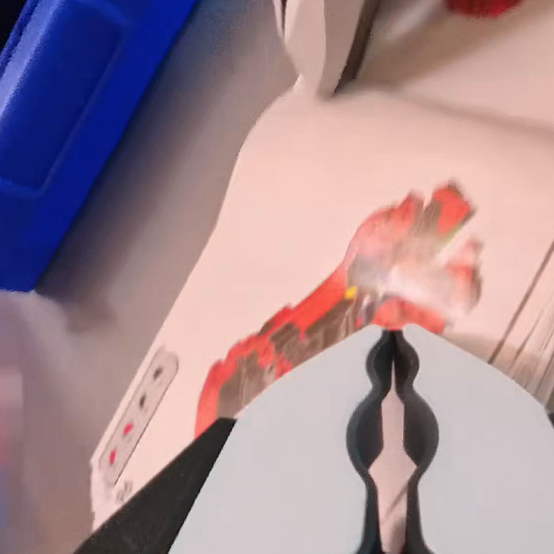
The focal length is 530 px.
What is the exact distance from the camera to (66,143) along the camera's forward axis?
245mm

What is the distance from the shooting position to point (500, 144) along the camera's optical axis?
14.6cm

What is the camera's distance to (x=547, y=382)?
0.118 metres

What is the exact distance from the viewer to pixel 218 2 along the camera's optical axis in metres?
0.258

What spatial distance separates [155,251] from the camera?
0.804ft

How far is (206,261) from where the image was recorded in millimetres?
212

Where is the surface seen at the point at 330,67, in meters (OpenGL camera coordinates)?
(0.019, 0.063, -0.178)

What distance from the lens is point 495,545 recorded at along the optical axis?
62mm

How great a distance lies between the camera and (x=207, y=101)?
247mm

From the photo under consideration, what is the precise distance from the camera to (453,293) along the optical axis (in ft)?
0.453
